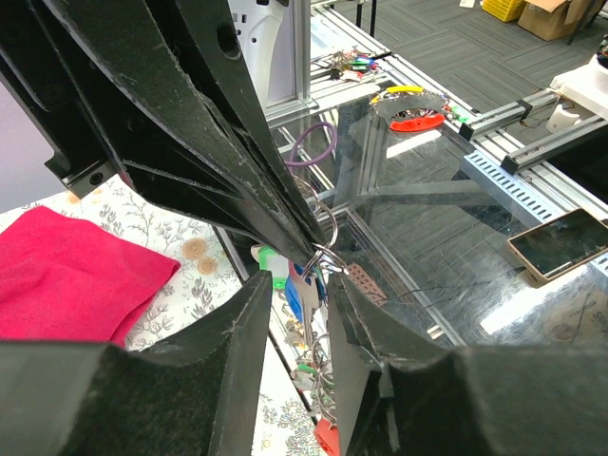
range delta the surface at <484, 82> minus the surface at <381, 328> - 235.1 cm
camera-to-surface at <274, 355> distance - 47.5 cm
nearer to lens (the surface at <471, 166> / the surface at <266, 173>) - the surface at <266, 173>
